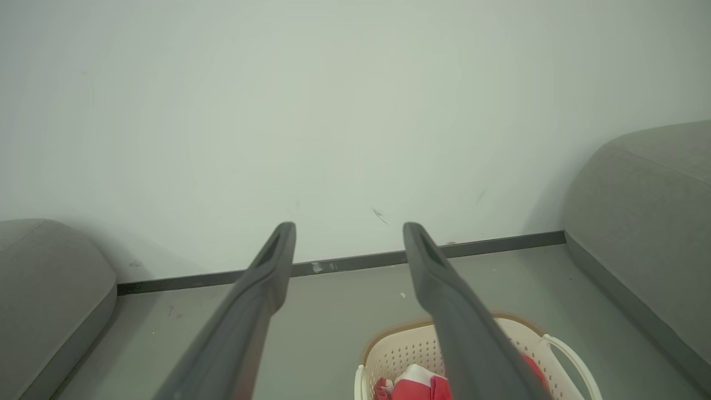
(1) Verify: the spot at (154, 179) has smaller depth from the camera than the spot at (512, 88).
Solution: no
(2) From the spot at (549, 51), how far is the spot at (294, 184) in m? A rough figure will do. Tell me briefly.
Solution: Estimated: 0.59 m.
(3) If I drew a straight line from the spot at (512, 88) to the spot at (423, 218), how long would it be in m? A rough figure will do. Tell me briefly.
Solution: Around 0.34 m, point to point.
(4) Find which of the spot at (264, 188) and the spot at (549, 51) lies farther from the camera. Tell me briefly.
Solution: The spot at (264, 188), I'd say.
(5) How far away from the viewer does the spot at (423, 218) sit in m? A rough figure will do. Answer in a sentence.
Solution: I'd estimate 0.69 m.
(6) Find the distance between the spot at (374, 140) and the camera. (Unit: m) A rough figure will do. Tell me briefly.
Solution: About 0.59 m.
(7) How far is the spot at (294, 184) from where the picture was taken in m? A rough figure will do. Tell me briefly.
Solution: About 0.64 m.
